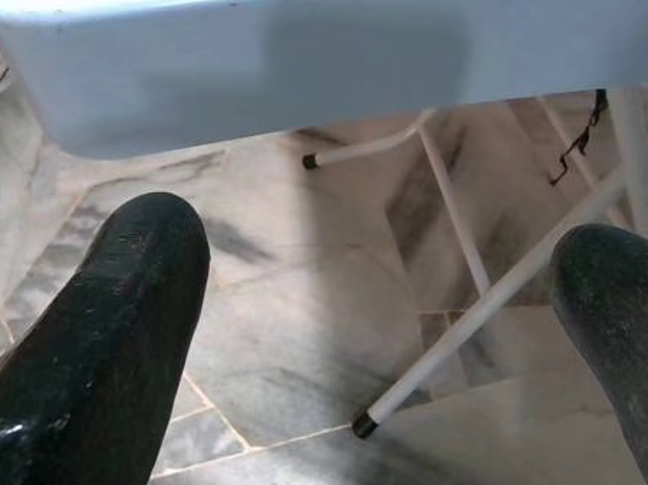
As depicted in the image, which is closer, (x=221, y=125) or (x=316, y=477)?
(x=221, y=125)

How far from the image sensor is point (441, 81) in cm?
13.0

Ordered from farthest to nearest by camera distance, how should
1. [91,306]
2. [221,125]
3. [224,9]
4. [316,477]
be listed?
[316,477], [221,125], [224,9], [91,306]

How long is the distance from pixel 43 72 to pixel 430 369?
66.3 cm

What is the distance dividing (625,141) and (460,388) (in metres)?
0.431

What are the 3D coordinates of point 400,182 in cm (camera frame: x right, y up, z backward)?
(12.8, 10.0, -96.6)

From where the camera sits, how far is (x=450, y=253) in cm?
88.3

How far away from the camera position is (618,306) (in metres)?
0.081

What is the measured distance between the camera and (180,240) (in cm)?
8.7

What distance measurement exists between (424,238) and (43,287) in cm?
60.3

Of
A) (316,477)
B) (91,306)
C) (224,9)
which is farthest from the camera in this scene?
(316,477)

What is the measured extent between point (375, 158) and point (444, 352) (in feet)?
1.330

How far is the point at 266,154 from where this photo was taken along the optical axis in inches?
40.65

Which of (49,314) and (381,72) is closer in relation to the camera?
(49,314)

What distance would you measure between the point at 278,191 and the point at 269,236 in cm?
9.2

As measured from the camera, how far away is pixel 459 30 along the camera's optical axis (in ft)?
0.397

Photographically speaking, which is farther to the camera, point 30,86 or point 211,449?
point 211,449

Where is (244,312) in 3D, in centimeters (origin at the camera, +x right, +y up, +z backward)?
(-11.7, -10.3, -85.7)

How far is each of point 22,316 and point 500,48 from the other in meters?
0.933

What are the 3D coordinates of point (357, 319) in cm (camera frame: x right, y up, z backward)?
(4.7, -11.1, -83.4)

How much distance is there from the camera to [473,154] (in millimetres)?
1000

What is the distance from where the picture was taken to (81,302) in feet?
0.230

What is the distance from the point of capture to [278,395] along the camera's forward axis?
787mm
